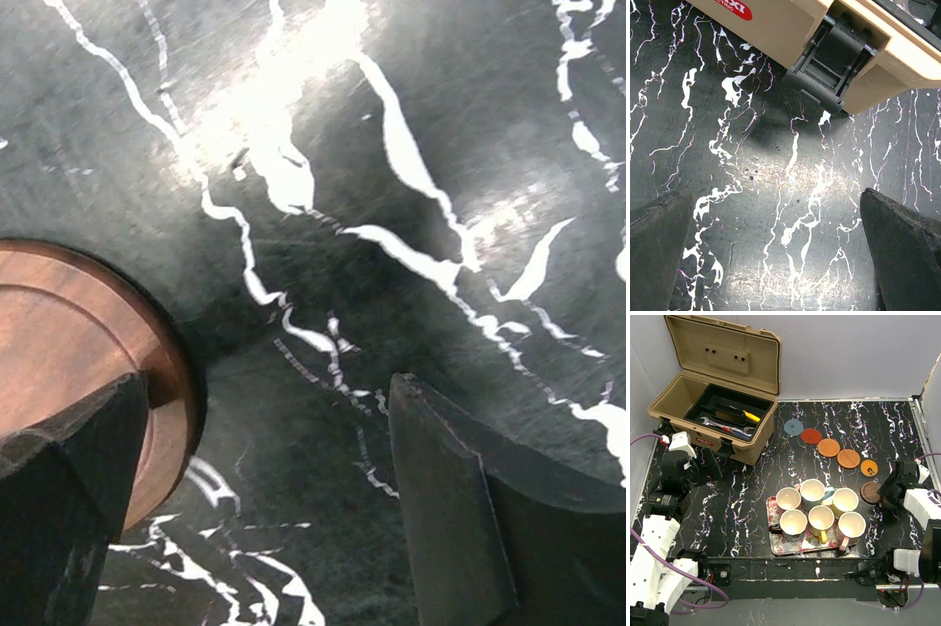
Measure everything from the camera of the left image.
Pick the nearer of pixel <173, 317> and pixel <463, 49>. Pixel <463, 49>
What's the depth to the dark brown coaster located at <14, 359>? Roughly 6.0 inches
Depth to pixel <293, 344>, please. Roughly 6.0 inches
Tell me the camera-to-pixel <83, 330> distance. Roughly 5.8 inches
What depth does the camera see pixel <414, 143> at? Roughly 5.3 inches
